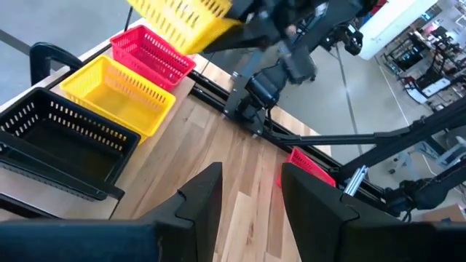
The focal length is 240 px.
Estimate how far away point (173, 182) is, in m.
0.469
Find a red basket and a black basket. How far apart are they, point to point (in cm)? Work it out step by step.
Red basket: pixel (144, 53), depth ~ 54.4 cm
Black basket: pixel (67, 148), depth ~ 35.2 cm
Offset across the image ~ 21.2 cm
Depth offset = 54.4 - 35.2 = 19.2 cm
Distance = sqrt(offset across the image**2 + depth offset**2) = sqrt(21.2**2 + 19.2**2) = 28.6 cm
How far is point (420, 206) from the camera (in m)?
0.748
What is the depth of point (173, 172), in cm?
48.1
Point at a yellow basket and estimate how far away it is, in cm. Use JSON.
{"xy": [104, 87], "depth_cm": 44.5}
